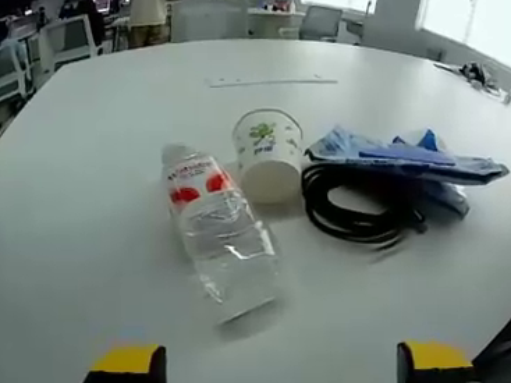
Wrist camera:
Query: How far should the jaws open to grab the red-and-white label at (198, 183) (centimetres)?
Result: 4 cm
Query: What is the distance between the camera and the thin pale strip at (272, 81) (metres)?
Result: 0.57 m
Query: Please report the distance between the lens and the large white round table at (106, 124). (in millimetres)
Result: 381 mm
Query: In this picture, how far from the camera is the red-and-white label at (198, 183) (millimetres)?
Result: 203 mm
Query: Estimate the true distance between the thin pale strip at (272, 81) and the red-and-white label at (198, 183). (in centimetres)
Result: 45 cm
